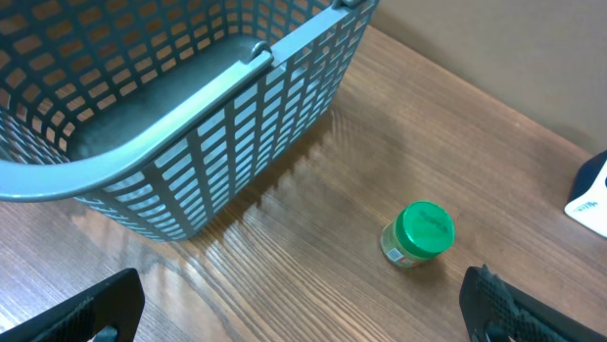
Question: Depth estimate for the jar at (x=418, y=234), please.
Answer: Around 37.5cm

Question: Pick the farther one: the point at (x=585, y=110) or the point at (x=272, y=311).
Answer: The point at (x=585, y=110)

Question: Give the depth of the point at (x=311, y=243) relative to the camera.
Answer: Around 44.0cm

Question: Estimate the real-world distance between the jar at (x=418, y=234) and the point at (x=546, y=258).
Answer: Around 25.7cm

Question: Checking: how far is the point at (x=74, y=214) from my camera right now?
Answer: Around 41.9cm

